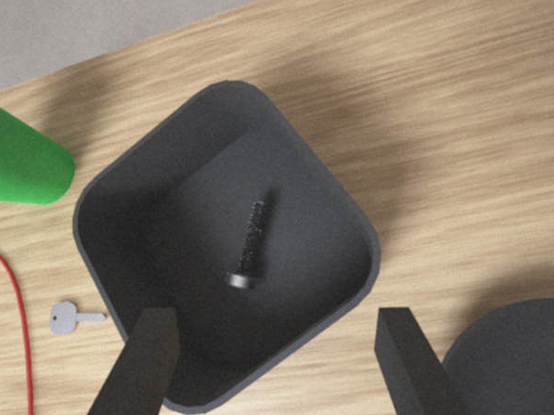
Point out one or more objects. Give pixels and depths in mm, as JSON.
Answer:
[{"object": "bolt", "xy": [248, 254], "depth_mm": 262}, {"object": "cup", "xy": [17, 159], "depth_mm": 272}, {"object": "key", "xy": [70, 317], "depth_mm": 305}, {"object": "bin", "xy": [195, 235], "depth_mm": 293}]

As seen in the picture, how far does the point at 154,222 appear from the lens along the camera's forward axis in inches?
11.97

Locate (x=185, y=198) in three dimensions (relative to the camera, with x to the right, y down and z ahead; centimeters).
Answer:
(-7.8, -0.8, 30.2)

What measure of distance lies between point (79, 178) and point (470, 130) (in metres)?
0.34

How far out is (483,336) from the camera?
0.22m

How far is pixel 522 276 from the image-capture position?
23.7cm

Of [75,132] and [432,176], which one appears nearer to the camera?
[432,176]

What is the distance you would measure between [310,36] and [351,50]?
3.9 centimetres

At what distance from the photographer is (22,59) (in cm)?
164.6

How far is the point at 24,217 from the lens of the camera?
34.1cm

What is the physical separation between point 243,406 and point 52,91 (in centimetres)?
35.1

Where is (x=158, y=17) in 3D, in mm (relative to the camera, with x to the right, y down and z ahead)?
(-508, -812, 1504)

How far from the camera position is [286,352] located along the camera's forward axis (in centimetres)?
18.8

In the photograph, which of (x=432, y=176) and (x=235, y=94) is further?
(x=432, y=176)

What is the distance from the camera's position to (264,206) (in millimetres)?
269

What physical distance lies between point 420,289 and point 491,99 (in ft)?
0.48

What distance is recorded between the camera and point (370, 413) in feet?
0.80

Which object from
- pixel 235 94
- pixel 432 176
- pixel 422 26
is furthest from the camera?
pixel 422 26
